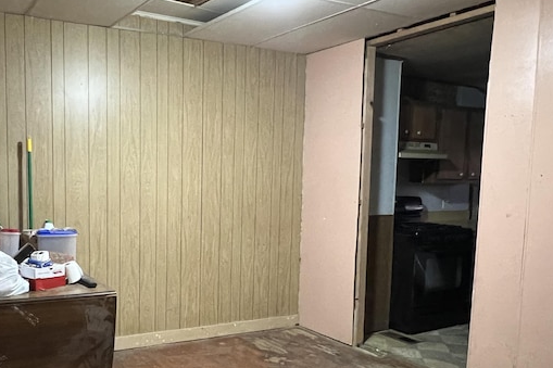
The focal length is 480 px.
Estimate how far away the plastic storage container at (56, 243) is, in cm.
270.7
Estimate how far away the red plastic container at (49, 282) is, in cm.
226.0
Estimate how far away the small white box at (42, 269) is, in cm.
227.0
